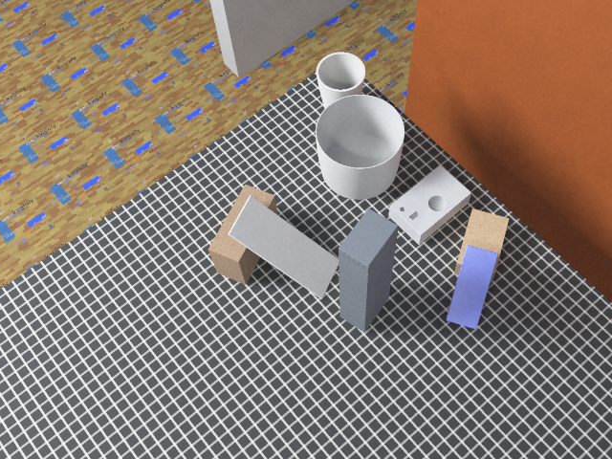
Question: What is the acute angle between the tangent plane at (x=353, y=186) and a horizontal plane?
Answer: Approx. 87 degrees

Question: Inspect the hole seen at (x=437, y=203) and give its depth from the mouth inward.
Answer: Approx. 1.4 centimeters

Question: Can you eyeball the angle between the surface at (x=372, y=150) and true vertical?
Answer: Approx. 90 degrees

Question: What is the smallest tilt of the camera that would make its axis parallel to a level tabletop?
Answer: Approx. 63 degrees

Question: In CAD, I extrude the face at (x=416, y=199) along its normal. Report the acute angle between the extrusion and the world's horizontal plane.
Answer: Approx. 90 degrees

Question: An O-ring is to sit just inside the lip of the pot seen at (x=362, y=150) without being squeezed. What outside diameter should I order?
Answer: Approx. 14.0 centimeters

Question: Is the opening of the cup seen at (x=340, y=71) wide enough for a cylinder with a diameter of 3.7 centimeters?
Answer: Yes

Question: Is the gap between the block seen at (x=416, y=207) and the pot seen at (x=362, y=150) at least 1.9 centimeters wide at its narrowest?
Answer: Yes

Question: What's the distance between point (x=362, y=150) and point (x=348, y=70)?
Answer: Approx. 14.1 centimeters

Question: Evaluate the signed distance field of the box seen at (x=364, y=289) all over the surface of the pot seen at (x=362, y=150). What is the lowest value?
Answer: Approx. 14.7 centimeters

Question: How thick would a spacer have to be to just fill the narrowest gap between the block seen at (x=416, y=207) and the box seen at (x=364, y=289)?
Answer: Approx. 10.6 centimeters

